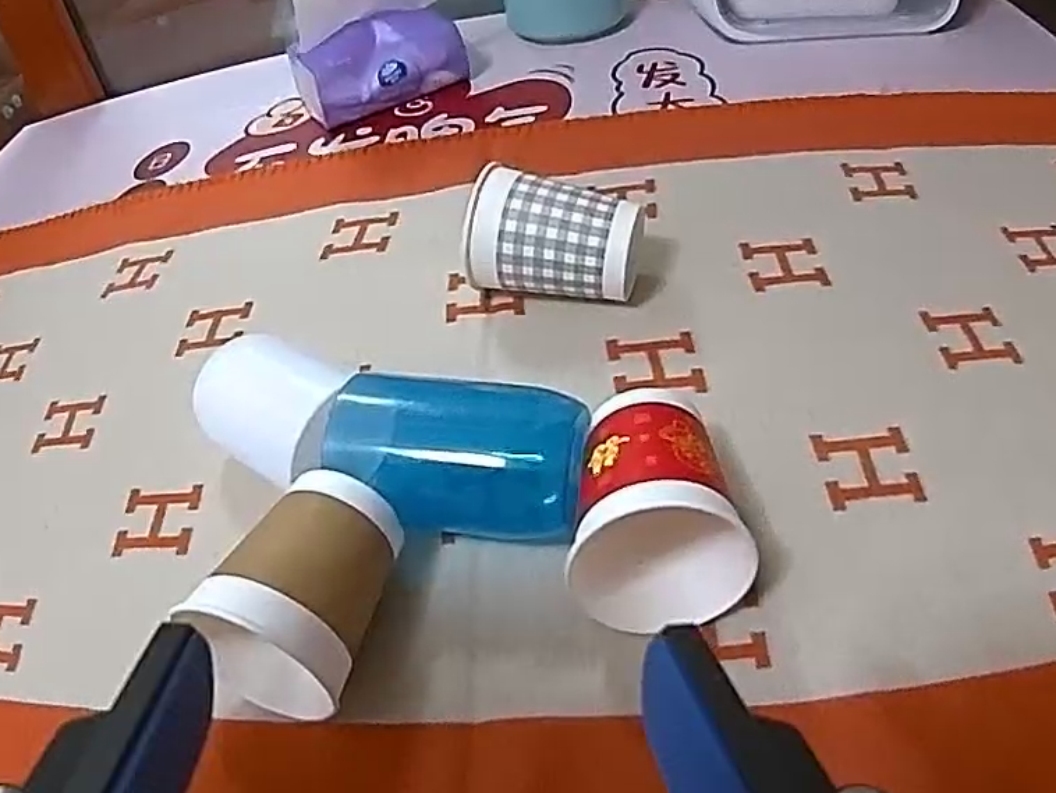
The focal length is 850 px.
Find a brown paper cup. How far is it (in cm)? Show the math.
Position in the image: (287, 604)
Edge pixels: (219, 564), (368, 625)
Apparent span = sqrt((368 - 219)^2 + (625 - 564)^2) = 161 px
Real span ≈ 6.1 cm
Depth = focal length * real span / apparent span = 850 * 6.1 / 161 = 32.2 cm
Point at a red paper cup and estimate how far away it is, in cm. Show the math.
Position in the image: (659, 553)
Edge pixels: (570, 549), (723, 481)
Apparent span = sqrt((723 - 570)^2 + (549 - 481)^2) = 167 px
Real span ≈ 6.0 cm
Depth = focal length * real span / apparent span = 850 * 6.0 / 167 = 30.5 cm
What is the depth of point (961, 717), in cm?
25.8
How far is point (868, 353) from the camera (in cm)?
38.8
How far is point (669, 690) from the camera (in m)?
0.109
